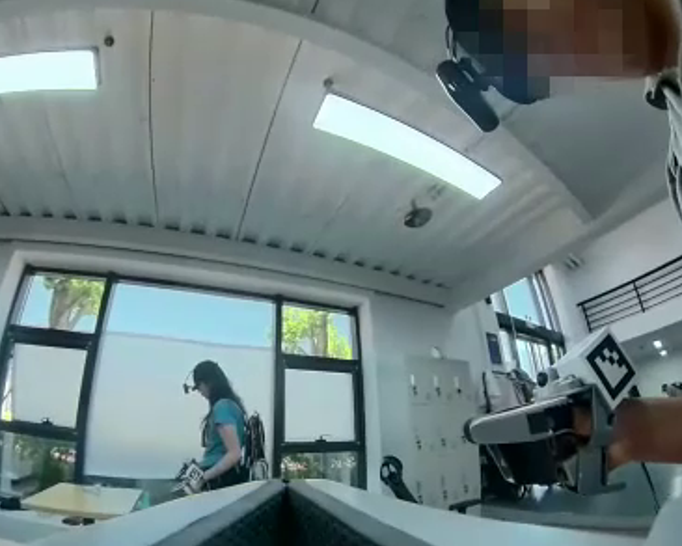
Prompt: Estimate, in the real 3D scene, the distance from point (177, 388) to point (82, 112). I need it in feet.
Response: Approx. 6.7 feet

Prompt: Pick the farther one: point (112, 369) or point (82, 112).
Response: Point (112, 369)

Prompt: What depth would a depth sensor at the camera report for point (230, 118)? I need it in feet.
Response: Approx. 5.1 feet

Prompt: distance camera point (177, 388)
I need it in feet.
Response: Approx. 5.8 feet

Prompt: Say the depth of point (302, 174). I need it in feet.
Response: Approx. 6.5 feet

